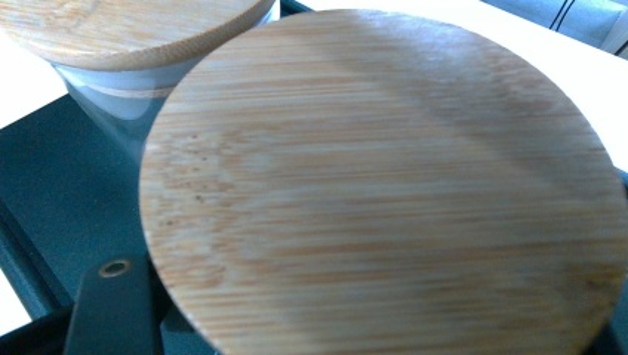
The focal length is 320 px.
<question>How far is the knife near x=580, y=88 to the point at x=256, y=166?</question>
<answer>Not found</answer>
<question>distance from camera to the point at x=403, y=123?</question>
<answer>Roughly 7.2 cm</answer>
